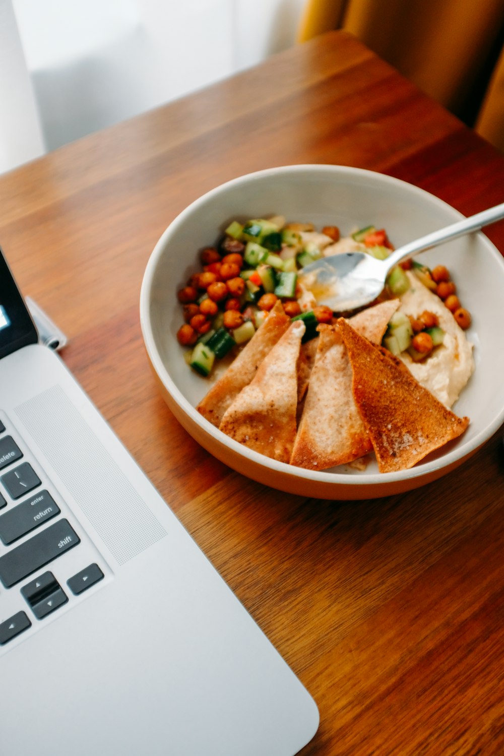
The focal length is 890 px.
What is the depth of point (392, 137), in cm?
56.0
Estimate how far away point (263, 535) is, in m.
0.41
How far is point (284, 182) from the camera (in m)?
0.49
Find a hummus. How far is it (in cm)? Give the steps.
Location: (446, 355)
Opposite edges: (413, 273), (454, 403)
Apparent size = sqrt((454 - 413)^2 + (403 - 273)^2) = 136 px
Real size ≈ 7.1 cm
Distance from the camera = focal length * real size / apparent size = 890 * 7.1 / 136 = 46.5 cm
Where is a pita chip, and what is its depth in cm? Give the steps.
Location: (335, 397)
Opposite edges: (316, 468), (364, 310)
Apparent size = sqrt((364 - 316)^2 + (468 - 310)^2) = 165 px
Real size ≈ 8.0 cm
Distance from the camera = focal length * real size / apparent size = 890 * 8.0 / 165 = 43.2 cm
